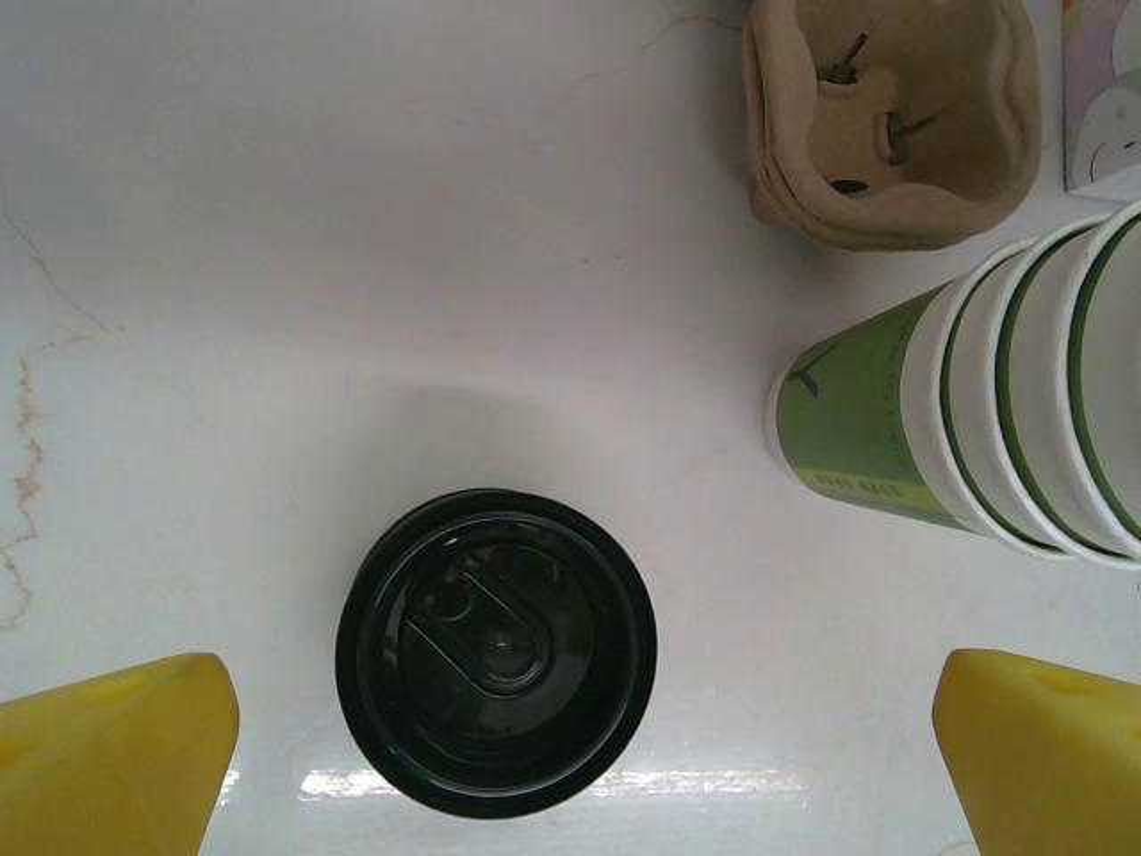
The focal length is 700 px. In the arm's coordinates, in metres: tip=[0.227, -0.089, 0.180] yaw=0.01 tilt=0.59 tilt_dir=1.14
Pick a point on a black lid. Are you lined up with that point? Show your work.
Black lid: pixel (496, 651)
Going straight down, the gripper lands at: (471, 577)
Gap right in the picture ≈ 0.008 m
Gap up in the picture ≈ -0.023 m
Picture right, in the arm's axes = (cos(yaw), sin(yaw)) = (cos(0.01), sin(0.01)) = (1.000, 0.010)
Picture up, in the arm's axes = (-sin(yaw), cos(yaw)) = (-0.010, 1.000)
Move = gap right · picture right + gap up · picture up = 0.008 · (1.000, 0.010) + (-0.023) · (-0.010, 1.000) = (0.008, -0.023) m
Target = tip + move = (0.227, -0.089) + (0.008, -0.023) = (0.235, -0.112) m
Length of the move = √(0.008² + (-0.023)²) = 0.024 m
Lined up (within 0.02 m)? 0.024 ≥ 0.02, so no
